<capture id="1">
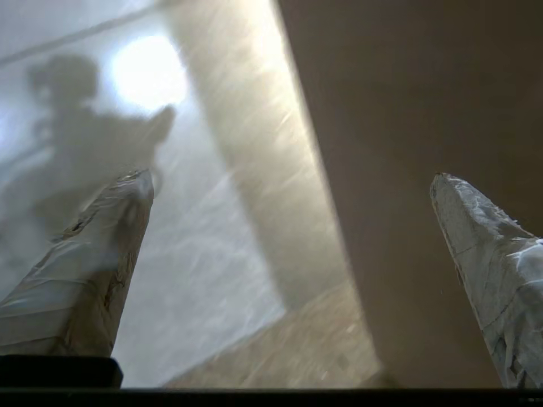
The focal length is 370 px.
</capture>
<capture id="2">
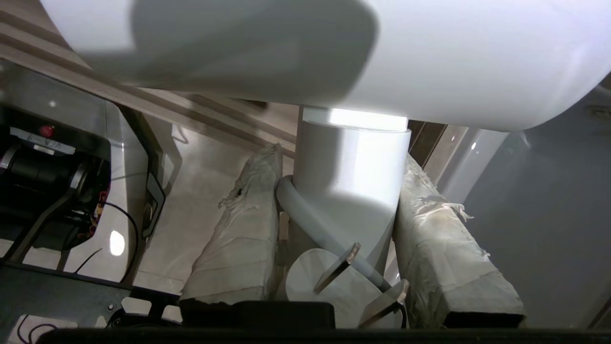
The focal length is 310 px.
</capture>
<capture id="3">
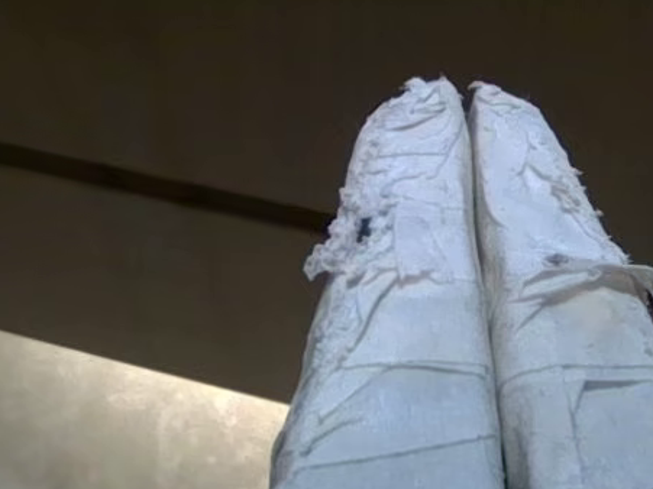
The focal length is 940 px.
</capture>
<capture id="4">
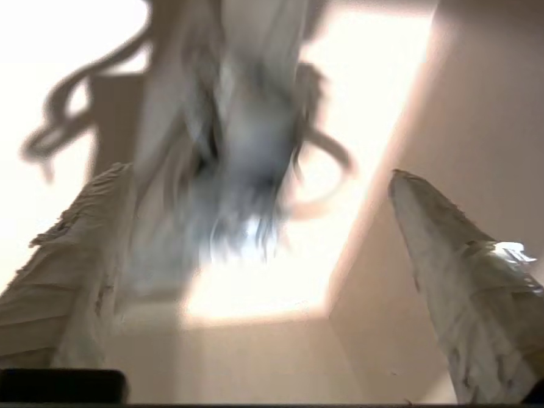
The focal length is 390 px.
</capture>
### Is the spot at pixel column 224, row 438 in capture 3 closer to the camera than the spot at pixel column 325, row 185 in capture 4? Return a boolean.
False

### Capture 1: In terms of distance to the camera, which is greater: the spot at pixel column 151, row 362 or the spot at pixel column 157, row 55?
The spot at pixel column 151, row 362

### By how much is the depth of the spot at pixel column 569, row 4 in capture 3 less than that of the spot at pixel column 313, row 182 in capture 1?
0.242 metres

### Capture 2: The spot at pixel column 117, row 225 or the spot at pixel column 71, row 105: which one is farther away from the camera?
The spot at pixel column 117, row 225

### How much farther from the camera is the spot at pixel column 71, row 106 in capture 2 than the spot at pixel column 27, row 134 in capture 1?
0.164 metres

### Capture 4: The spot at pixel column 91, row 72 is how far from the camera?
0.202 metres

